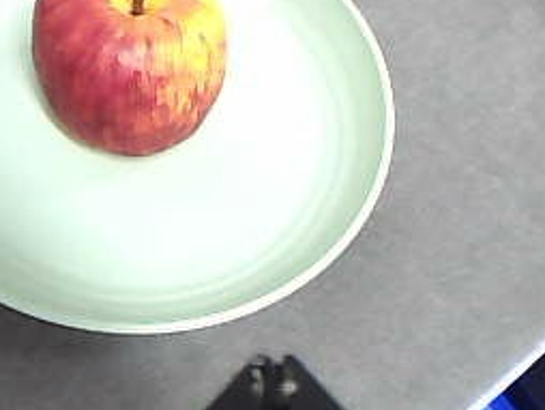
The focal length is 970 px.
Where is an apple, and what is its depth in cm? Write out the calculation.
Location: (131, 50)
Endpoints: (33, 50), (226, 50)
Size in the image = 226 − 33 = 193 px
True size ≈ 7.1 cm
Distance = focal length × true size / size in the image = 970 × 7.1 / 193 = 35.7 cm
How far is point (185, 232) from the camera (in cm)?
37.4
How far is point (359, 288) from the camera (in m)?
0.38
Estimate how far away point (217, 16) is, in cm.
36.6
